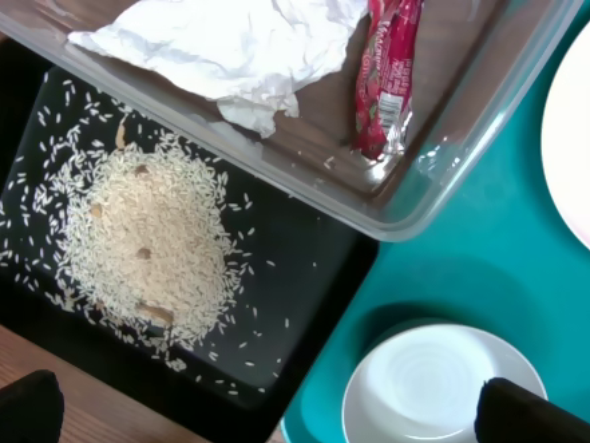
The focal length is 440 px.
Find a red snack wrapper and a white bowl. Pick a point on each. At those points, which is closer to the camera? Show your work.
Red snack wrapper: pixel (384, 80), depth ≈ 24.1 cm
White bowl: pixel (420, 376), depth ≈ 30.4 cm
Depths: 24.1 < 30.4
Answer: red snack wrapper
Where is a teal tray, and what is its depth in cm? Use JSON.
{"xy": [498, 272], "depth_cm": 29.1}
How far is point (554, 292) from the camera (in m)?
0.288
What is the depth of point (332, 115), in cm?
28.7
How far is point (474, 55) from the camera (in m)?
0.269
